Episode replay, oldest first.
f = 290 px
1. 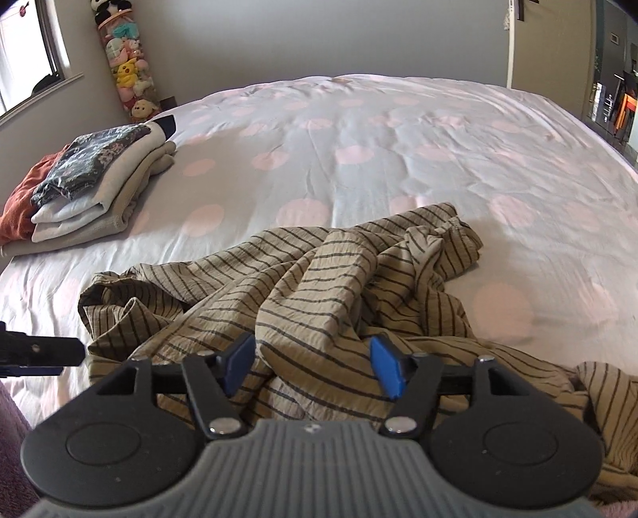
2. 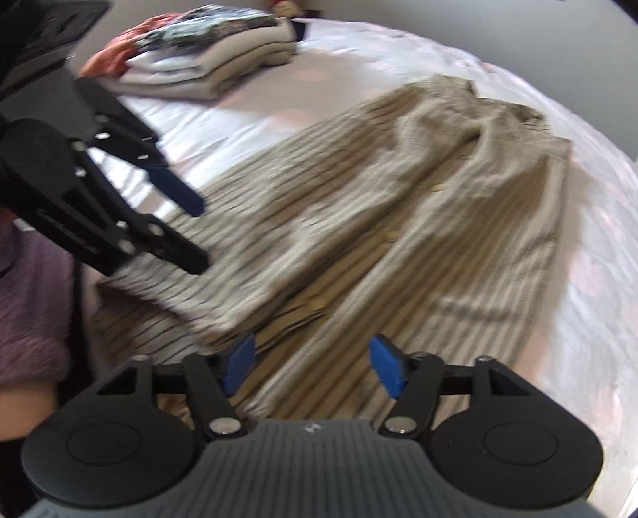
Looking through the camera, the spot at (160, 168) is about 168 mm away.
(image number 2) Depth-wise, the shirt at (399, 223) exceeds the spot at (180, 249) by 119 mm.
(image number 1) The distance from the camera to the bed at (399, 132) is 552 mm.
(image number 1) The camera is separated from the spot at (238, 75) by 1626 mm.
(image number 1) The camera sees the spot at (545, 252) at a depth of 297 mm.
